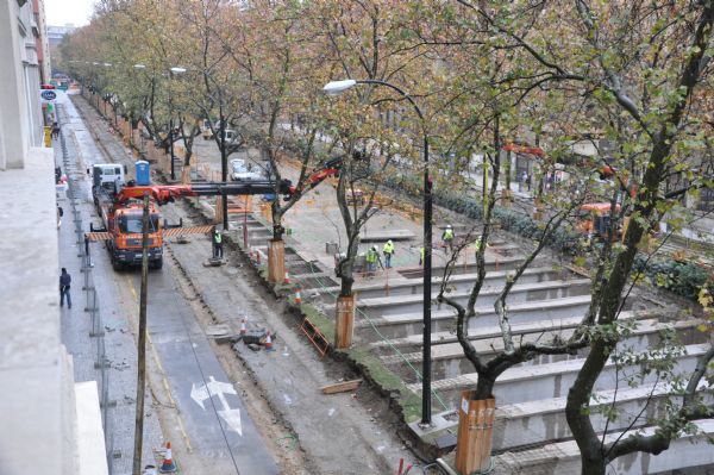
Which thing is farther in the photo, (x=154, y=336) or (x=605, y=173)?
(x=154, y=336)

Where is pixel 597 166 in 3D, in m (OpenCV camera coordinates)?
(3.36, -0.99, 9.92)

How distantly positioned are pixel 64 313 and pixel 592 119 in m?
18.2

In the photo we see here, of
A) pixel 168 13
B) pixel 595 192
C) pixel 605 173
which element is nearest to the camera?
pixel 595 192

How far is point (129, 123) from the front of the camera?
67.5 m

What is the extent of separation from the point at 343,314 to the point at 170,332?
574cm

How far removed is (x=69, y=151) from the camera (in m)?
60.4

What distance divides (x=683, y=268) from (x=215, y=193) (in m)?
16.6

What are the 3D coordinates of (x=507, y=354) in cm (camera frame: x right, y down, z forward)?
(253, 196, 1196)

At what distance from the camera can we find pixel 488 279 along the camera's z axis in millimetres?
26672

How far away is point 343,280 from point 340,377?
269 cm

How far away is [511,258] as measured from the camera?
97.9ft

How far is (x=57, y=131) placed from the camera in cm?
6325

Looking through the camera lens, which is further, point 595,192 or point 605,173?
point 605,173

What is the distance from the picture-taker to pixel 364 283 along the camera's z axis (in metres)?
25.8

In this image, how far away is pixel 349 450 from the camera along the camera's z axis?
15.4 metres

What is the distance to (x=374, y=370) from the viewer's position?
18312 millimetres

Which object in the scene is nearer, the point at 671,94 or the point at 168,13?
the point at 671,94

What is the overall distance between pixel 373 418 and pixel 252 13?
49.6ft

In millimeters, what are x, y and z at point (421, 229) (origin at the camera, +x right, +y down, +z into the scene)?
(3386, -435, 37188)

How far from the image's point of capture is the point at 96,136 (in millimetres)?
72375

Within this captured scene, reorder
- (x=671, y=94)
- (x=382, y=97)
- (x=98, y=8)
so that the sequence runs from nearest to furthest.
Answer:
(x=671, y=94)
(x=382, y=97)
(x=98, y=8)

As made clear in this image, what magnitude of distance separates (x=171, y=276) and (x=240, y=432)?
42.3 ft
